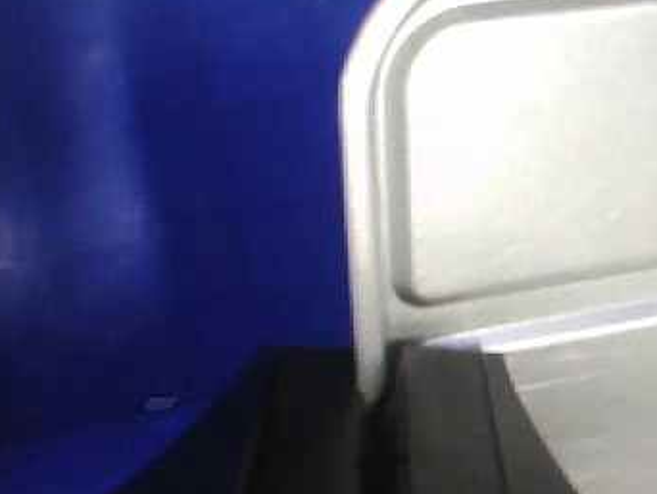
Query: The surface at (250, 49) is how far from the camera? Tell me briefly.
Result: Its depth is about 289 mm.
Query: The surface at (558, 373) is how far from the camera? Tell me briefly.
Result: Its depth is about 137 mm.
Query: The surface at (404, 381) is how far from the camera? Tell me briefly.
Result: Its depth is about 109 mm.
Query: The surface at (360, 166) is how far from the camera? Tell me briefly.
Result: Its depth is about 116 mm.
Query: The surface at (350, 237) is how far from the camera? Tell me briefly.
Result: Its depth is about 118 mm.
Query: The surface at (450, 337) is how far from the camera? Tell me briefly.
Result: Its depth is about 126 mm.
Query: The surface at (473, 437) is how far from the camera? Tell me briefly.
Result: Close to 97 mm.
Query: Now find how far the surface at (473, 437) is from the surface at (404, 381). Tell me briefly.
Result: Straight line: 14 mm.
